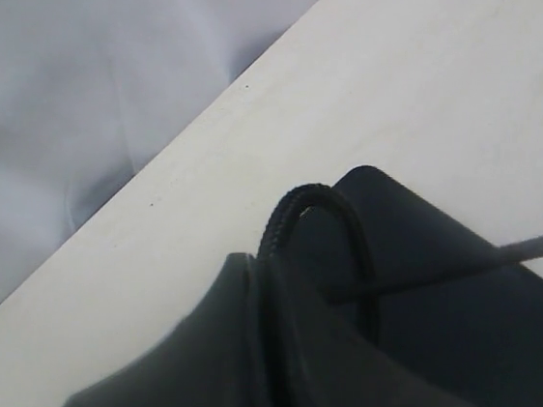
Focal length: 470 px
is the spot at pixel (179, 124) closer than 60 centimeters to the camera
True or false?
True
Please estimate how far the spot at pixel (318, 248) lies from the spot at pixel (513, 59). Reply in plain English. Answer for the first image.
21.9 centimeters or so.
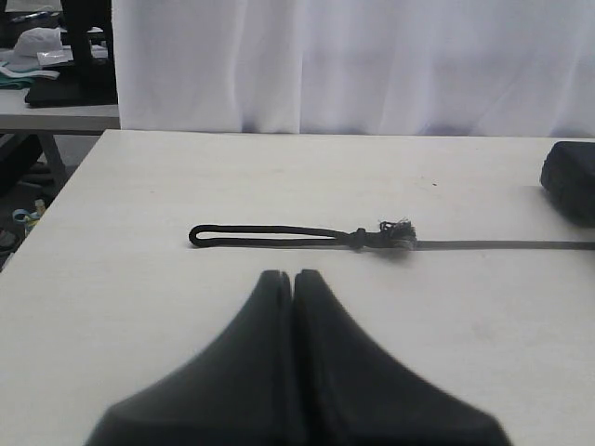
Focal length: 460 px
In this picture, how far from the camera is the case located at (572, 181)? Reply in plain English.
Looks like 49.3 centimeters.
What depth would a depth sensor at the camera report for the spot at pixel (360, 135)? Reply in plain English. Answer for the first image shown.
Approximately 36.0 centimeters.
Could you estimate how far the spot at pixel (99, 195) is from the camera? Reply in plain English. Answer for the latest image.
About 51.4 centimeters from the camera.
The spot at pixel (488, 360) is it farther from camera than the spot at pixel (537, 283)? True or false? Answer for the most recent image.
False
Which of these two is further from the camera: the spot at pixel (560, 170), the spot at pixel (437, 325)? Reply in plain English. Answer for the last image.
It would be the spot at pixel (560, 170).
